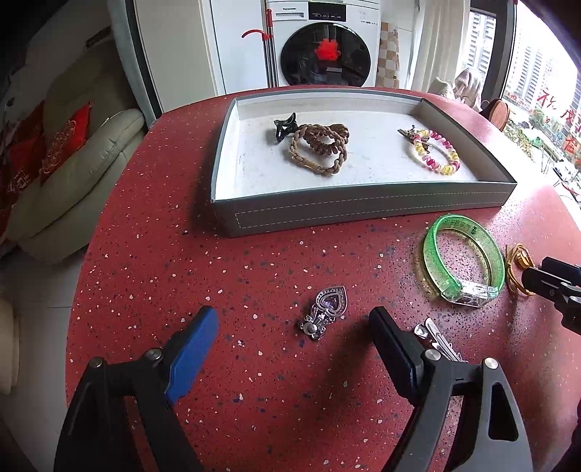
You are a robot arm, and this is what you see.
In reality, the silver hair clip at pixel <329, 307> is 1.6 cm wide.
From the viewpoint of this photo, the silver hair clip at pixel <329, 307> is 12.0 cm away.
